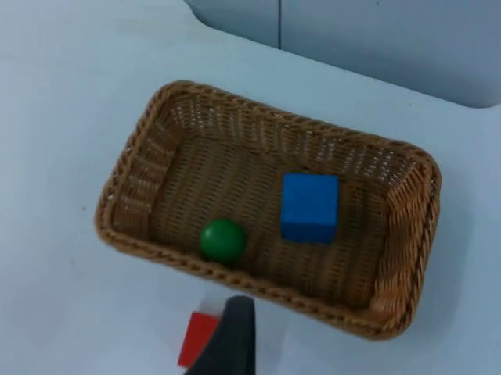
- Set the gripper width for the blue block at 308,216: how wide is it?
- It's about 0.049 m across.
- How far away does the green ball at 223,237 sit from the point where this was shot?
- Estimated at 0.437 m.
